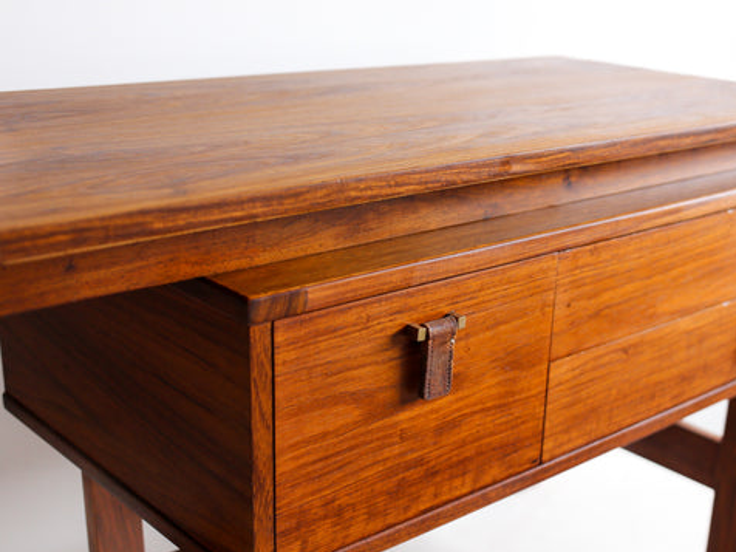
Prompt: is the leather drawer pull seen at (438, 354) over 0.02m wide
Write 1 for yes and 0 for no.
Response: 1

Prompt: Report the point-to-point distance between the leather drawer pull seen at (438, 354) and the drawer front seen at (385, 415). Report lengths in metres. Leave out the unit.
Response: 0.08

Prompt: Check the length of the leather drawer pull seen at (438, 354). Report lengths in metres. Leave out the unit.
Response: 0.08

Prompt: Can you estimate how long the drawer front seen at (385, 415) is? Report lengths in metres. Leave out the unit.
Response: 0.35

